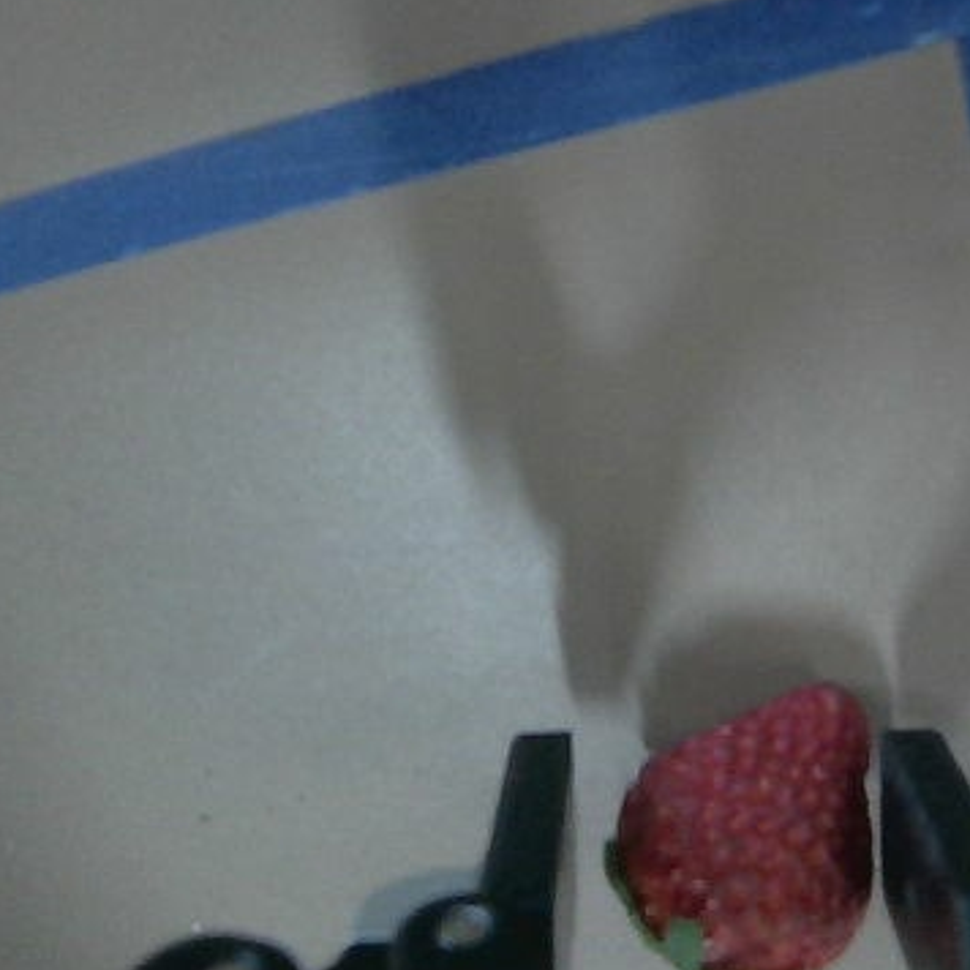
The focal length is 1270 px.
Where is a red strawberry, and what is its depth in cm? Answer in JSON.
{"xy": [745, 824], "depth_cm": 13.9}
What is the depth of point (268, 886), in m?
0.179
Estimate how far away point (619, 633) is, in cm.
15.9
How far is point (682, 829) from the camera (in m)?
0.140
